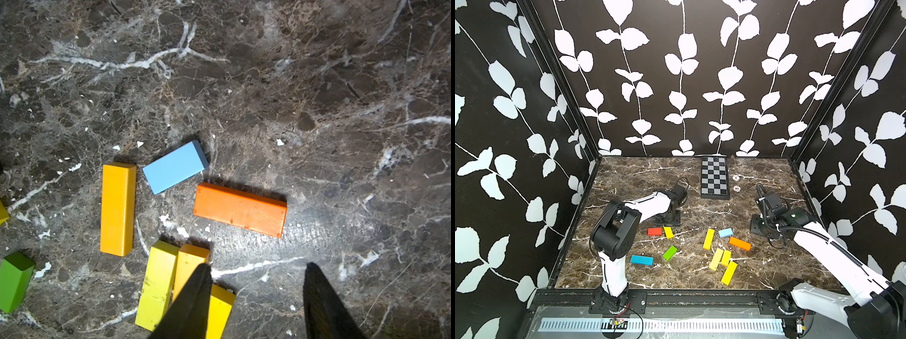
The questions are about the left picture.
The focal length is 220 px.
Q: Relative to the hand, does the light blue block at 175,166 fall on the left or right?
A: left
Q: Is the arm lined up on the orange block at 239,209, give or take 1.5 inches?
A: nope
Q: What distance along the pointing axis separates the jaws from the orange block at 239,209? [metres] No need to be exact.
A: 0.10 metres
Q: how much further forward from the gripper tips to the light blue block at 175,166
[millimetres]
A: 122 millimetres
